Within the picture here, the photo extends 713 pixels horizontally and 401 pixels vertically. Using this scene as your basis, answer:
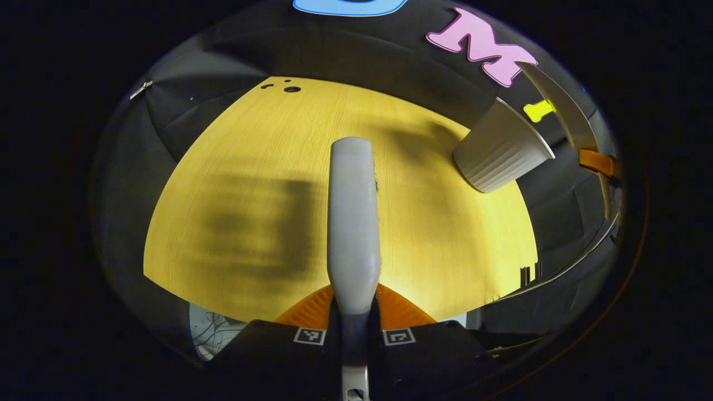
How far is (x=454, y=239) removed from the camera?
0.322 m

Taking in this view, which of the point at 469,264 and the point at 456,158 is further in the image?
the point at 456,158

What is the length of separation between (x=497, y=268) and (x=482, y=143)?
1.185 ft

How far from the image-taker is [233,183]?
0.249m

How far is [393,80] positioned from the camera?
47.0cm

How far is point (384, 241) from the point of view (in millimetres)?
283

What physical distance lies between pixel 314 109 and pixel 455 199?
431mm

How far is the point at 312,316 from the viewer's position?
8.6 cm

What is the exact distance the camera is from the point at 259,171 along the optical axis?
0.915ft

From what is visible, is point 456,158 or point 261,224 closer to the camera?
point 261,224

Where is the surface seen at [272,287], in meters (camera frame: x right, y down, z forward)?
(-0.115, 0.133, 0.203)

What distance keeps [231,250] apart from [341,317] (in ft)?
0.674

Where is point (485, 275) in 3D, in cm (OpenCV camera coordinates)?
(30.2, 19.0, 30.0)

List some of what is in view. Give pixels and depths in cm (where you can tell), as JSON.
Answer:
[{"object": "yellow desktop", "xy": [250, 167], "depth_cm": 27.7}, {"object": "small grey broom", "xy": [353, 217], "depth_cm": 11.4}, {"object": "dustpan", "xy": [562, 114]}, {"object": "white ribbed garbage bin", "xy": [498, 153], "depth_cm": 30.2}]

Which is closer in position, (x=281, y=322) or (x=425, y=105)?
(x=281, y=322)

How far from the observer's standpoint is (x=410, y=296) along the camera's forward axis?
0.248 metres

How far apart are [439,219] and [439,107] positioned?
1.775 feet

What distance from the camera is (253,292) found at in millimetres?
188
